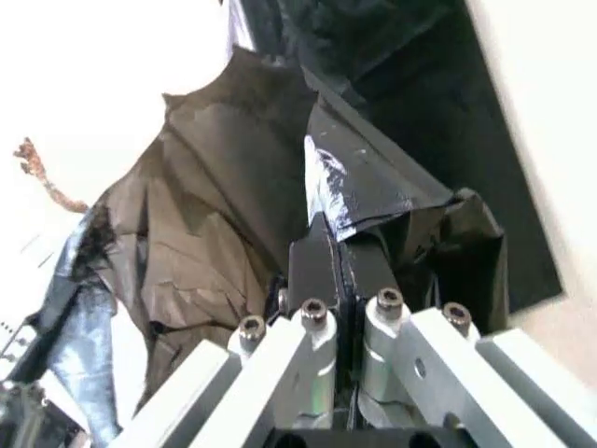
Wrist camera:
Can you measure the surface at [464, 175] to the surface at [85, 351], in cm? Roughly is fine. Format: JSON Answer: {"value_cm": 34}
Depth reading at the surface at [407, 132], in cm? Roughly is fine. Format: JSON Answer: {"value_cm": 29}
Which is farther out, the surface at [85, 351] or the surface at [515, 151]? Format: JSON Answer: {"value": "surface at [515, 151]"}
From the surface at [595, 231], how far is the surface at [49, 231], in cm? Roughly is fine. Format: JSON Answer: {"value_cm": 143}
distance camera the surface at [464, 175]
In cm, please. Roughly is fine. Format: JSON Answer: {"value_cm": 29}
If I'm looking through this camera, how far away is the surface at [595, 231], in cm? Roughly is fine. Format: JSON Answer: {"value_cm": 30}
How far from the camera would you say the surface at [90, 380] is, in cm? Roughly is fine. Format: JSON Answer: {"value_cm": 21}
